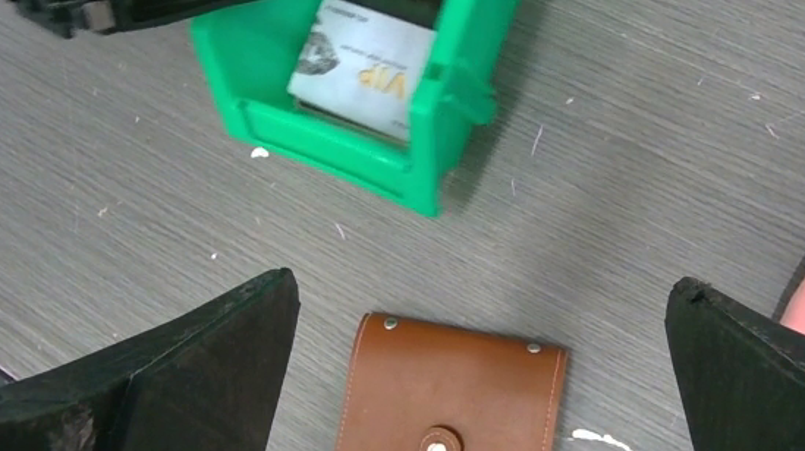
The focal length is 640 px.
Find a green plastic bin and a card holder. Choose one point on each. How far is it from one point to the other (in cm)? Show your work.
Green plastic bin: pixel (250, 37), depth ≈ 29.4 cm
Card holder: pixel (453, 396), depth ≈ 30.2 cm
Gap across the image ≈ 19.4 cm
Depth gap = 30.2 − 29.4 = 0.8 cm
Total distance = √(gap across the image² + depth gap²) = √(19.4² + 0.8²) = 19.4 cm
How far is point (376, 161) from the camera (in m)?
0.281
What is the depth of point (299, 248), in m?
0.341
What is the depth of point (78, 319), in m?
0.367
